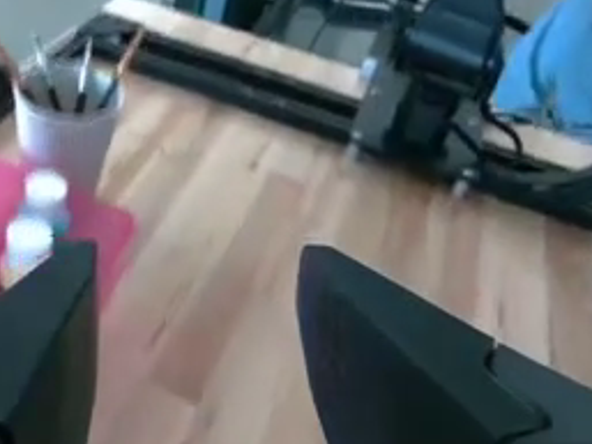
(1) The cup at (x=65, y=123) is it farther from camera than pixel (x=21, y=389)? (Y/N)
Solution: Y
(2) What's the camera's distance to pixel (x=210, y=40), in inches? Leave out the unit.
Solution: 35.0
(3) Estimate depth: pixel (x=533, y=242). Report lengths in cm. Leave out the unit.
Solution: 74.1
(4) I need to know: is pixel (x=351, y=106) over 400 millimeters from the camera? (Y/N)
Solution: Y
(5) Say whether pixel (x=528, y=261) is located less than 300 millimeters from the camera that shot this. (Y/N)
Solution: N
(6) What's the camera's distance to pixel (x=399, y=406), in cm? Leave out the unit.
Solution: 8.0
